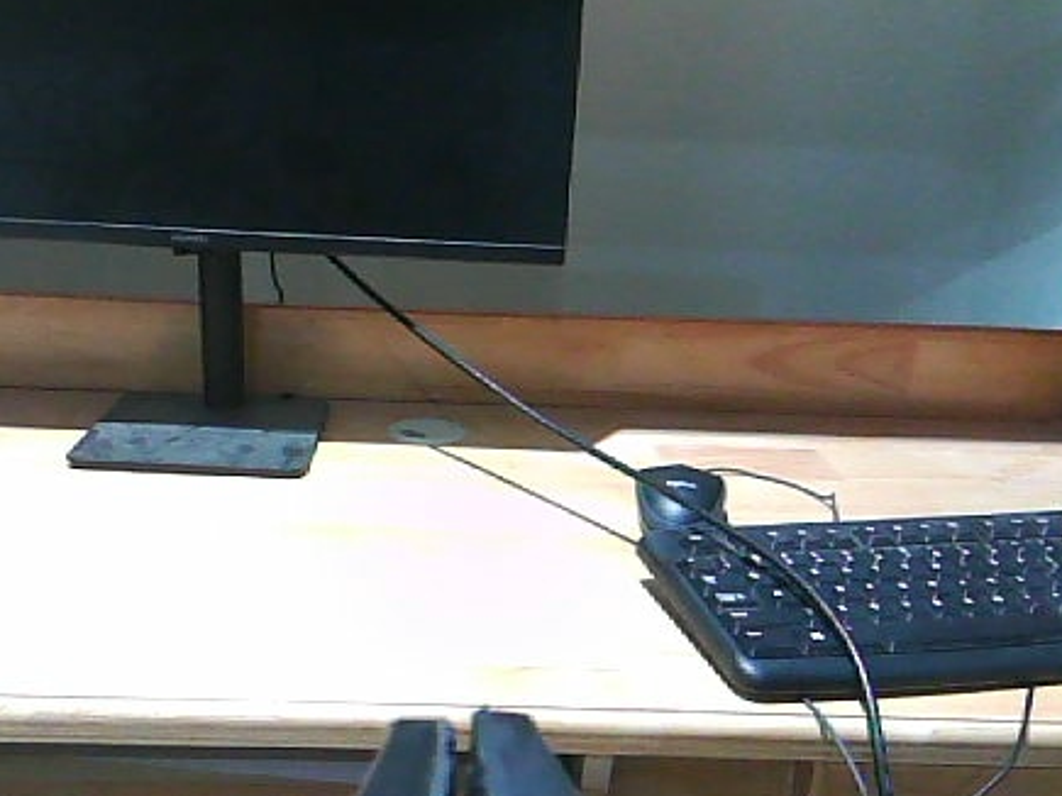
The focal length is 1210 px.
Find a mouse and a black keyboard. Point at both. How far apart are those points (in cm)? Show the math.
Mouse: at (699, 489), depth ≈ 81.8 cm
Black keyboard: at (1026, 599), depth ≈ 68.2 cm
Gap in the image plane ≈ 16.7 cm
Depth gap = 81.8 - 68.2 = 13.6 cm
Straight-line distance = √(gap in the image plane² + depth gap²) = √(16.7² + 13.6²) = 21.5 cm
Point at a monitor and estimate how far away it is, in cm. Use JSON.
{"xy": [211, 106], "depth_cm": 84.0}
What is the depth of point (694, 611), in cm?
66.1
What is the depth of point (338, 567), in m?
0.74
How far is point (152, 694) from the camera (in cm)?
59.1
